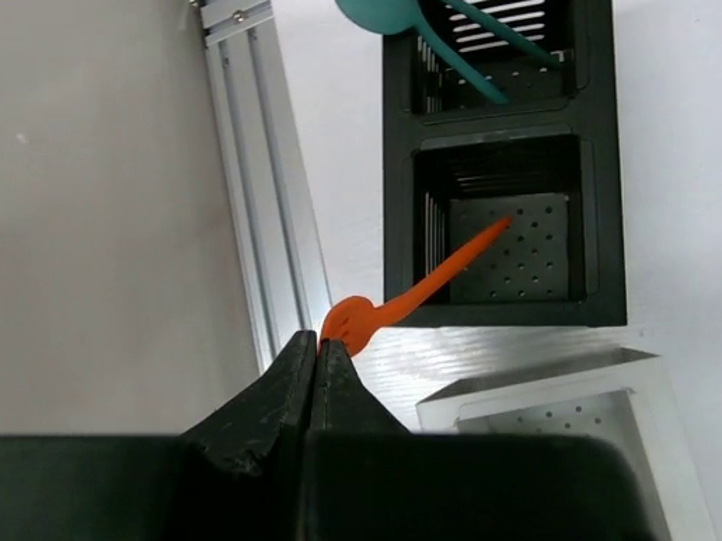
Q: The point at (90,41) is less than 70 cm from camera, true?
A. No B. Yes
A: B.
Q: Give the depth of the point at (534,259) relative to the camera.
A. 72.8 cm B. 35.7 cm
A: B.
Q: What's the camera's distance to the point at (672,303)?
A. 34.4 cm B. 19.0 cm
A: A.
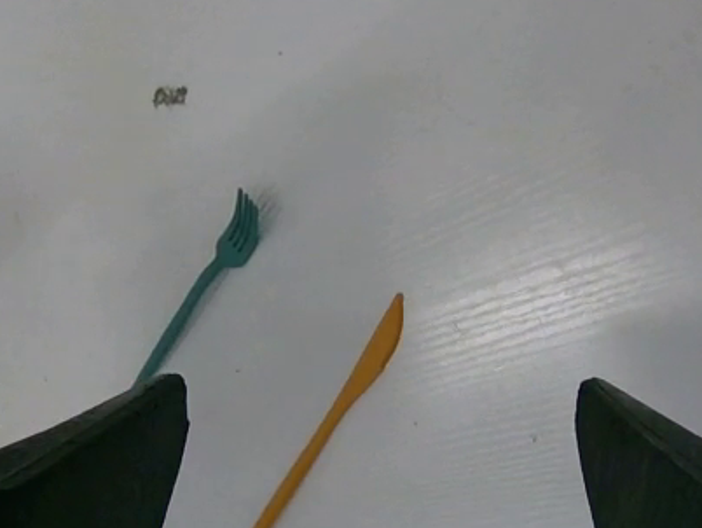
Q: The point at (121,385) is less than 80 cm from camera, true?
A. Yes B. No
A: A.
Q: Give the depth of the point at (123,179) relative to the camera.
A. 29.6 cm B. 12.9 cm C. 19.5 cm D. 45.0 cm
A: D.
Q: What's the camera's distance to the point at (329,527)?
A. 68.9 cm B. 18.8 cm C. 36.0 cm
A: C.
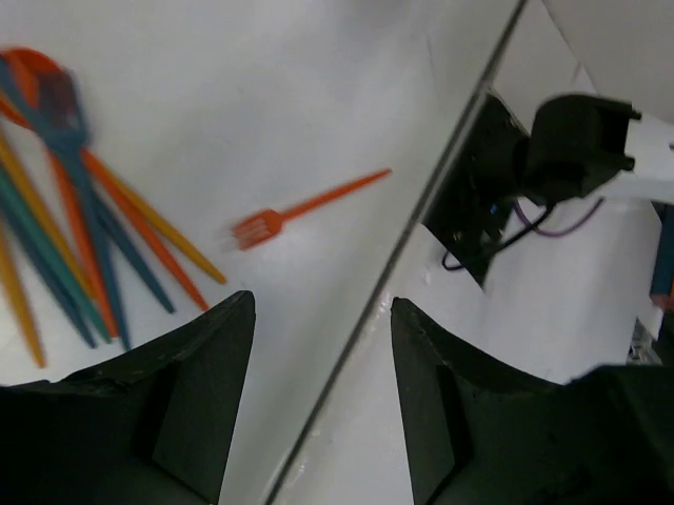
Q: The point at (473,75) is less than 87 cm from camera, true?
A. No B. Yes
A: B.
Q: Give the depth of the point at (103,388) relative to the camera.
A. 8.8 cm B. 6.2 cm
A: B.
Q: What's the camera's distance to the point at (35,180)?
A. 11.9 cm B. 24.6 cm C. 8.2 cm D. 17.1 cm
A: B.
